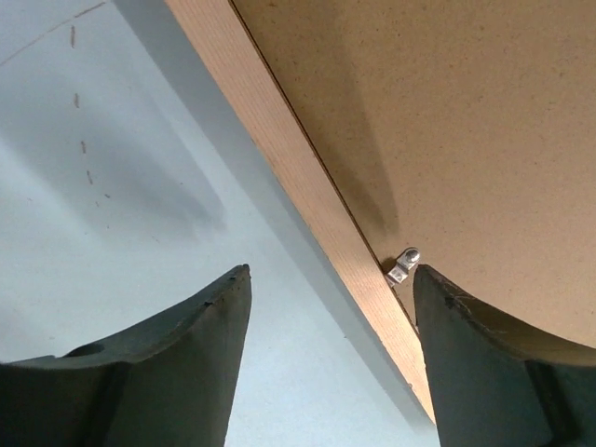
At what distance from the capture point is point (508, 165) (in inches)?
5.77

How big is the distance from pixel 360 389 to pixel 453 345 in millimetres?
133

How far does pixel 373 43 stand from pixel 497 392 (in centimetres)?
10.5

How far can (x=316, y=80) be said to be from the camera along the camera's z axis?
0.426 ft

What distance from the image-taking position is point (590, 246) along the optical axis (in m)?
0.167

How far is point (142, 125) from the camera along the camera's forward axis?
142mm

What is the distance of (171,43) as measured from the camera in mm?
131

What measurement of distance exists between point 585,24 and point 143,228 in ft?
0.569

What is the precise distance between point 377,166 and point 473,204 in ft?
0.144

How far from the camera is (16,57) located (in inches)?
5.15

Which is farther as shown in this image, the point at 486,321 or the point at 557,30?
the point at 557,30

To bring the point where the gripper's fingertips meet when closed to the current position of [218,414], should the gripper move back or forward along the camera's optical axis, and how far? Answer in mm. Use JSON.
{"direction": "back", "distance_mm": 39}

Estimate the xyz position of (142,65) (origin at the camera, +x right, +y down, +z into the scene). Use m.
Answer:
(-0.049, -0.051, 0.133)

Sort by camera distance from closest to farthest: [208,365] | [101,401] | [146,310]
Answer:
[101,401], [208,365], [146,310]

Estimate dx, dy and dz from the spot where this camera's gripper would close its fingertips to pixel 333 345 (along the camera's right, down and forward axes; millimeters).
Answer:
(6, 41, 48)

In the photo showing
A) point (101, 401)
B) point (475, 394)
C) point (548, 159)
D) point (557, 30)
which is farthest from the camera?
point (548, 159)

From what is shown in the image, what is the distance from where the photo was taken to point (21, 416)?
4.9cm

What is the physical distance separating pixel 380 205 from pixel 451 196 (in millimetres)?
28

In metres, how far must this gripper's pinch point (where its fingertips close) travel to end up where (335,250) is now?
0.010

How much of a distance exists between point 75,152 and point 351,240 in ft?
0.333

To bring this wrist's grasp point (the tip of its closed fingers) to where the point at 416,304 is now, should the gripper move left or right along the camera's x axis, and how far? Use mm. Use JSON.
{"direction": "right", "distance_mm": 30}

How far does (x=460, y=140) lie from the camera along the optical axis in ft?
0.463

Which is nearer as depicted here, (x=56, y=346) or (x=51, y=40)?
(x=51, y=40)

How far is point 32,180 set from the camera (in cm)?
14.9

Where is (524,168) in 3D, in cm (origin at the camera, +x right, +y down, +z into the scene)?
(8.8, -2.2, 14.8)

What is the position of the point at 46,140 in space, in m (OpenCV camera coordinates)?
(-0.085, -0.028, 0.143)

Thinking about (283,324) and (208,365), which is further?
(283,324)
